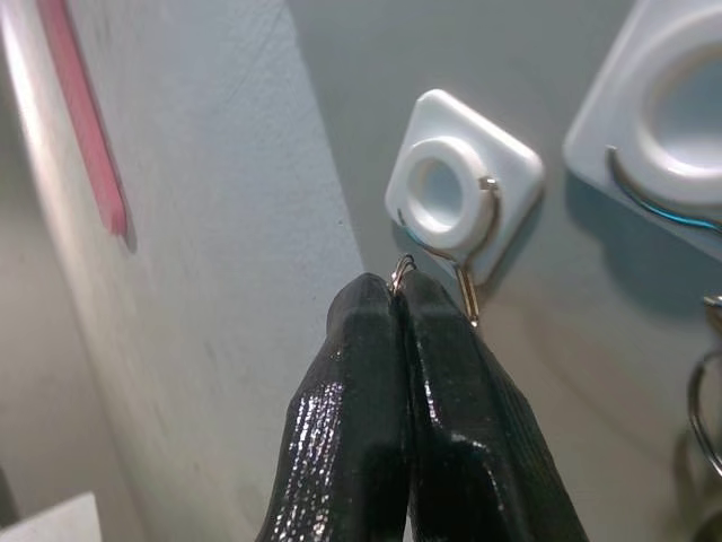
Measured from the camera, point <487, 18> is 100 millimeters away.
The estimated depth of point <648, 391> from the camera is 91 millimeters.
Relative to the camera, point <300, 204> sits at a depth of 194 millimeters.
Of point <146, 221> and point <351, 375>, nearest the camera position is point <351, 375>.
